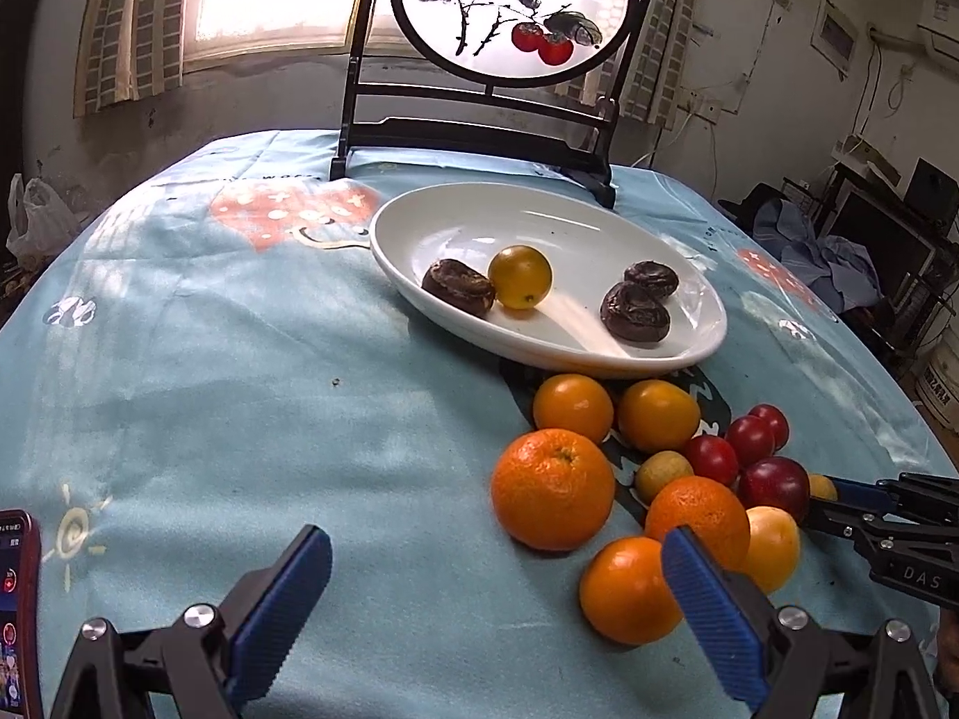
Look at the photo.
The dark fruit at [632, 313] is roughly 44 mm across.
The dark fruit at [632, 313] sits 248 mm from the camera.
